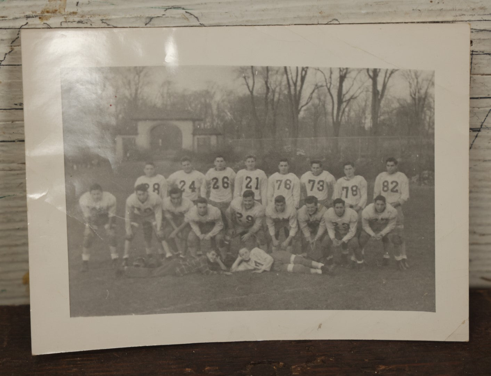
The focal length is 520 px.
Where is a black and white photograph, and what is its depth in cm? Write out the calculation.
Position in the image: (245, 182)
Edge pixels: (28, 189), (465, 179)
Span in the image = sqrt((465 - 28)^2 + (189 - 179)^2) = 437 px
Physical span: about 12.4 cm
Distance from the camera = focal length * physical span / span in the image = 520 * 12.4 / 437 = 14.8 cm
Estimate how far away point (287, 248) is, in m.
0.15
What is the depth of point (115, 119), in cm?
14.5
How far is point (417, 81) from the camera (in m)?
0.15
